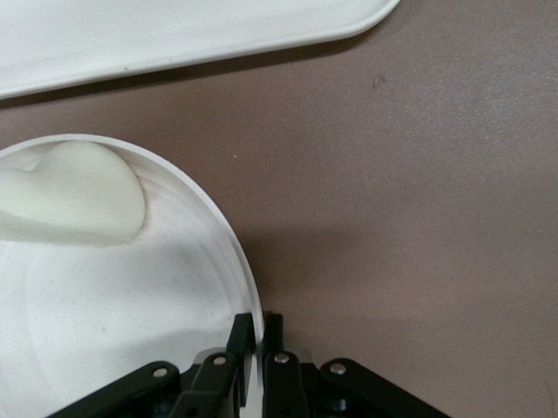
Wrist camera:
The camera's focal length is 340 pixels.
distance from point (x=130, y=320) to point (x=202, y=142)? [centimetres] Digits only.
10.0
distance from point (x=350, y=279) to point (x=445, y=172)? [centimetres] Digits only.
6.4
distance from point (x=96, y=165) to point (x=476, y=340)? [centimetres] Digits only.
18.6
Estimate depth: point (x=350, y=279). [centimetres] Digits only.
15.8
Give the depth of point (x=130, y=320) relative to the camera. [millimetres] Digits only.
174
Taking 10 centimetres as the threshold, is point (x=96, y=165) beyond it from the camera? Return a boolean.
true
